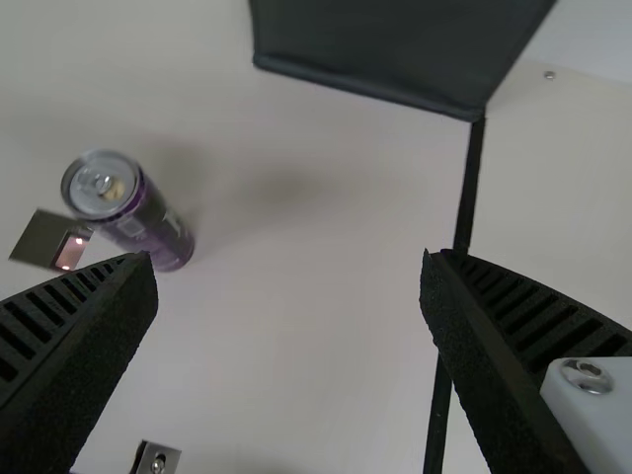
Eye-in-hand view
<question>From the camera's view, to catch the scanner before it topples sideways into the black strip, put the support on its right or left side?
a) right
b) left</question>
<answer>a) right</answer>
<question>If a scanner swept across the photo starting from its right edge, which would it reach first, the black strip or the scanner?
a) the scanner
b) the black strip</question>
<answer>b) the black strip</answer>
